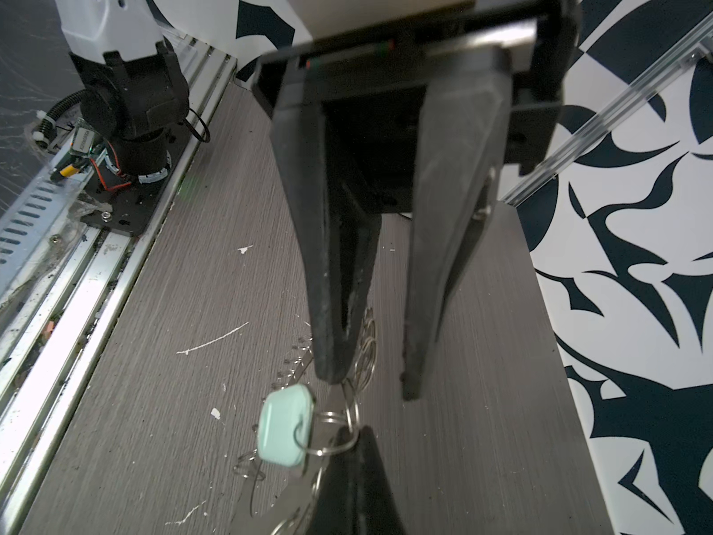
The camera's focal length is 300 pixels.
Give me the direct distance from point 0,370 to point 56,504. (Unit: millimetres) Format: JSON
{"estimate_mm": 118}
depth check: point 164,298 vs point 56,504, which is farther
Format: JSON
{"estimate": "point 164,298"}
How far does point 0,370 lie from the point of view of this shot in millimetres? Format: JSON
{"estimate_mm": 256}
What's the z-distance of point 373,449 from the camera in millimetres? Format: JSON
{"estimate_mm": 81}
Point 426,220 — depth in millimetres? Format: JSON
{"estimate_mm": 80}
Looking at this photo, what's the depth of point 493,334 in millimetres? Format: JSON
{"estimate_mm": 532}
